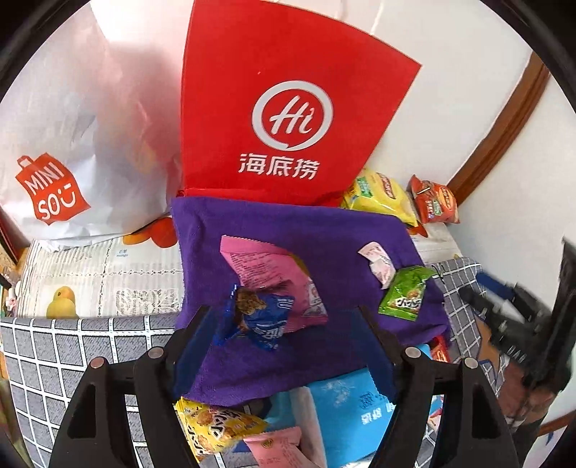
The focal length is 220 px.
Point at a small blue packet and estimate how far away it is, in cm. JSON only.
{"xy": [256, 315], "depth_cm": 16.7}
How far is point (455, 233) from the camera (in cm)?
54.8
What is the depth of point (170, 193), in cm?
25.8
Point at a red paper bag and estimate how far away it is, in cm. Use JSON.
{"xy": [291, 96], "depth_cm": 17.5}
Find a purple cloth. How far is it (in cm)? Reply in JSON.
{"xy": [237, 372], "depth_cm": 16.3}
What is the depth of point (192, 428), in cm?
12.5
